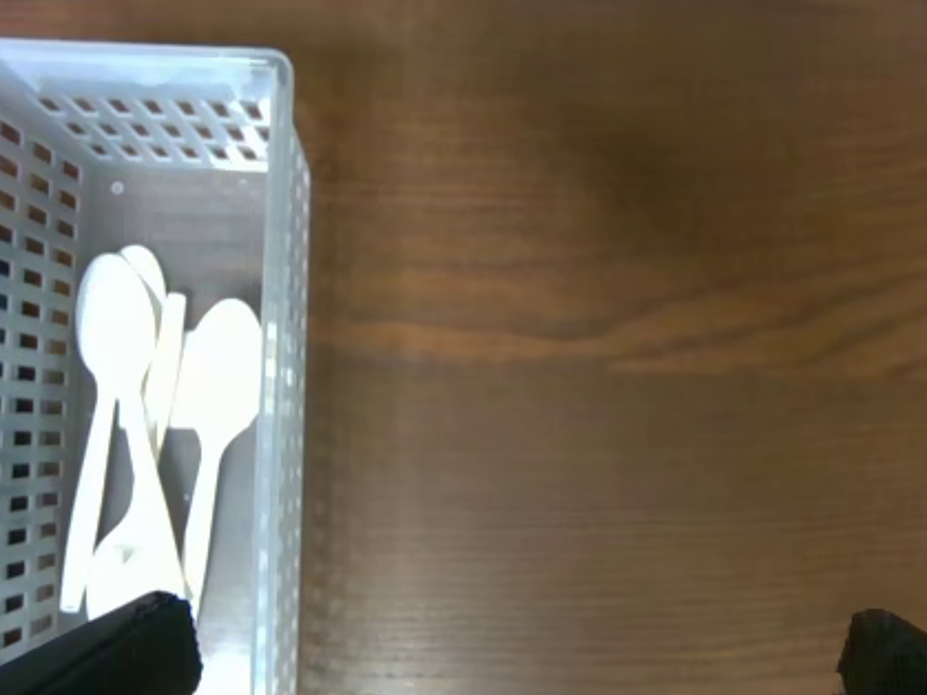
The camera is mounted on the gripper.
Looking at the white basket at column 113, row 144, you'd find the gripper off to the right in this shot.
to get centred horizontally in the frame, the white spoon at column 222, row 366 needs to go right.
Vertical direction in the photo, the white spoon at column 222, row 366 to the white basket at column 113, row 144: up.
